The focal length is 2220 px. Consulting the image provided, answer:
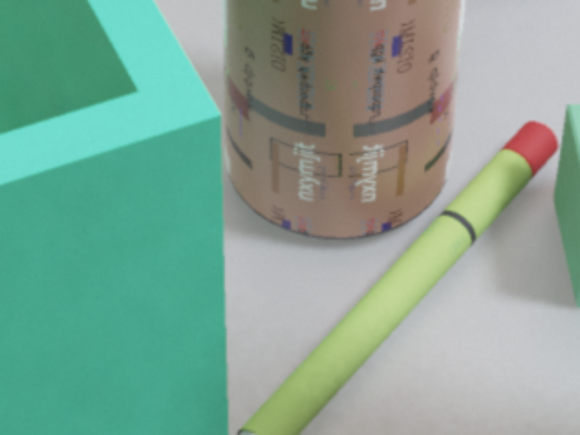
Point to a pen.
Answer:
[390,300]

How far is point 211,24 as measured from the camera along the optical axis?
1.851ft

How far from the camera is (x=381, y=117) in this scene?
1.585ft

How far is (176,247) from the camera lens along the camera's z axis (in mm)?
324

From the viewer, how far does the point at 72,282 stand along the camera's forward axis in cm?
32.0

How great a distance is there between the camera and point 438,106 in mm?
494

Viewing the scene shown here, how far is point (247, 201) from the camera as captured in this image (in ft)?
1.697

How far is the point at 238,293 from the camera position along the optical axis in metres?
0.506
